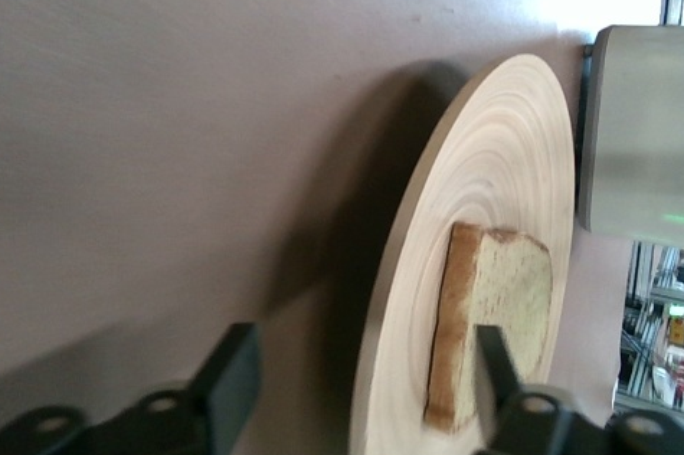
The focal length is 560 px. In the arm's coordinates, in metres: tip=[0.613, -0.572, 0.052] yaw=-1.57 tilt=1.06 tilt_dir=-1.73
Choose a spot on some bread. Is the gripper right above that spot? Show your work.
Bread: at (497, 282)
Spot straight below the gripper: (232, 326)
Gap right in the picture ≈ 0.130 m
Gap up in the picture ≈ -0.028 m (measured in the arm's xy plane; from this camera angle, the point appears above the landing spot)
Picture right, in the arm's axes = (cos(yaw), sin(yaw)) = (cos(-1.57), sin(-1.57)) = (0.001, -1.000)
Picture up, in the arm's axes = (-sin(yaw), cos(yaw)) = (1.000, 0.001)
Move = gap right · picture right + gap up · picture up = 0.130 · (0.001, -1.000) + (-0.028) · (1.000, 0.001) = (-0.028, -0.130) m
Goal = tip + move = (0.613, -0.572) + (-0.028, -0.130) = (0.585, -0.702) m
Length of the move = √((-0.028)² + (-0.130)²) = 0.133 m
Lined up (within 0.02 m)? 0.133 ≥ 0.02, so no
